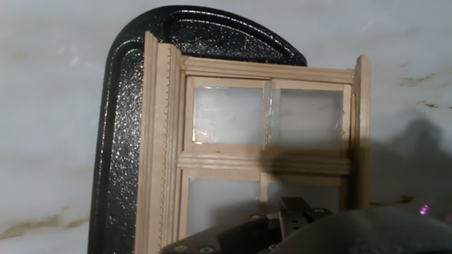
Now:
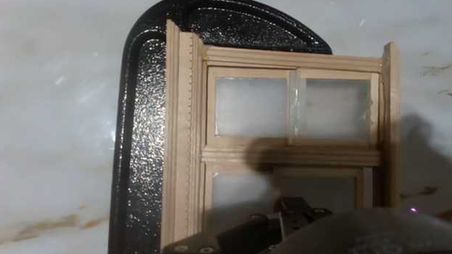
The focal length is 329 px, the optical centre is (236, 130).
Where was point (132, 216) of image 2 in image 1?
[111, 218]
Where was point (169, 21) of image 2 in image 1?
[147, 33]
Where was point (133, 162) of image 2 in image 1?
[113, 166]
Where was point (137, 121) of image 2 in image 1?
[118, 127]
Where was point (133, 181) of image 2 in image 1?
[112, 184]
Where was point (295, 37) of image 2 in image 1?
[272, 49]
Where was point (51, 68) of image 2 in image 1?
[39, 75]
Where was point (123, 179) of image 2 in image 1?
[102, 183]
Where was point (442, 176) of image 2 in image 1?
[419, 185]
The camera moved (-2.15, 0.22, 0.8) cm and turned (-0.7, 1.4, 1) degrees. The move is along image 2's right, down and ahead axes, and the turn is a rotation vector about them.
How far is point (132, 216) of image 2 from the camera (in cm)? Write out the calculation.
In image 1: (111, 218)
Lens distortion: small
With the camera's turn undone = (111, 218) rotated by (0.7, -1.4, -1) degrees = (104, 217)
Shift in x = 104 - 132 = -28 px
Pixels from centre = 104 - 236 = -132 px
Depth = (focal length · move right - pixels from centre · move ahead) / shift = (329 · (-2.15) - (-132) · 0.8) / (-28) = (-707.35 - (-105.6)) / (-28) = -601.75 / (-28) = 21.5 cm
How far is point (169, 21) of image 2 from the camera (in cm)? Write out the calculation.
In image 1: (147, 33)
Lens distortion: small
With the camera's turn undone = (147, 33) rotated by (0.7, -1.4, -1) degrees = (136, 30)
Shift in x = 136 - 169 = -33 px
Pixels from centre = 136 - 236 = -100 px
Depth = (focal length · move right - pixels from centre · move ahead) / shift = (329 · (-2.15) - (-100) · 0.8) / (-33) = (-707.35 - (-80)) / (-33) = -627.35 / (-33) = 19.0 cm
